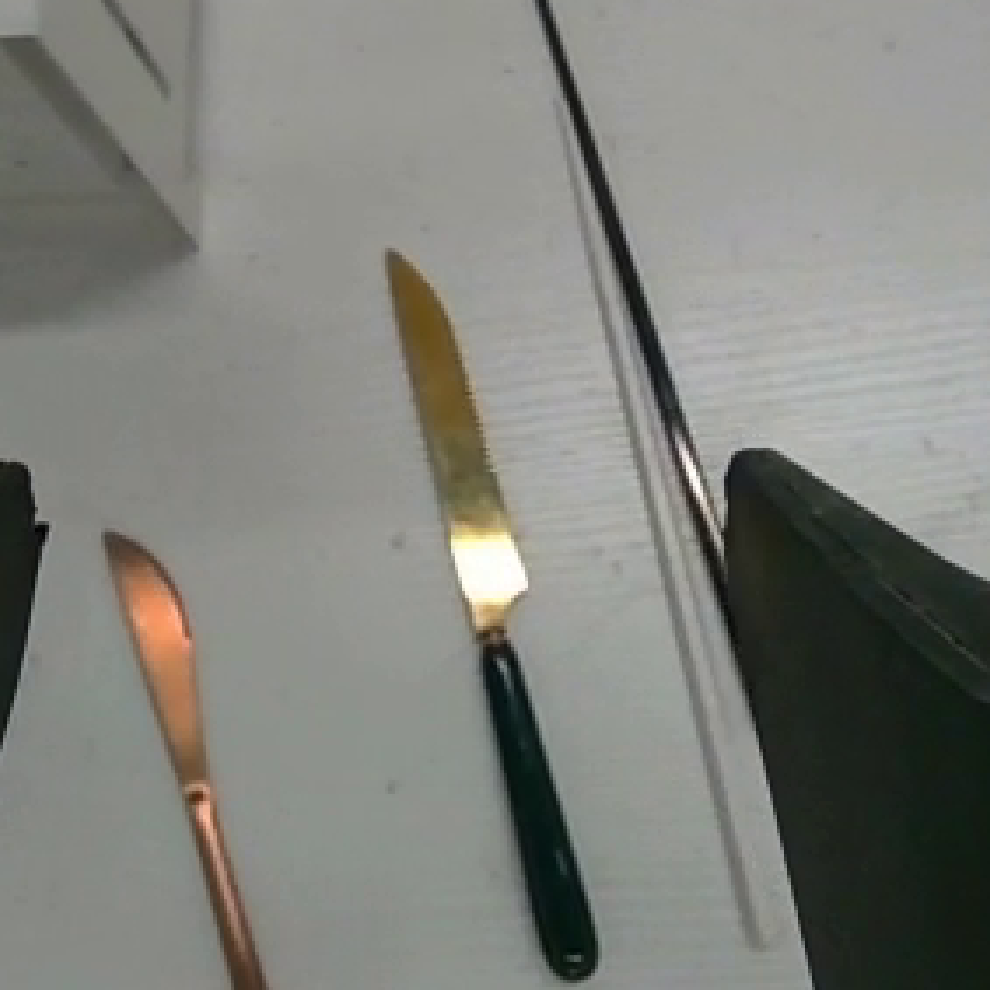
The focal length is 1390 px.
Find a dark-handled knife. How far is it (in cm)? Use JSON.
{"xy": [495, 578], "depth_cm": 36.9}
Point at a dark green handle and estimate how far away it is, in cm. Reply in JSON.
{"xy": [547, 855], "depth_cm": 34.2}
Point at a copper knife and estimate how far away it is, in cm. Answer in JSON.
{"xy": [145, 585], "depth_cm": 37.9}
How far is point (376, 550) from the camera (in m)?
0.377
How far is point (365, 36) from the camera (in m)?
0.423
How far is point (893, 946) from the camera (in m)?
0.096
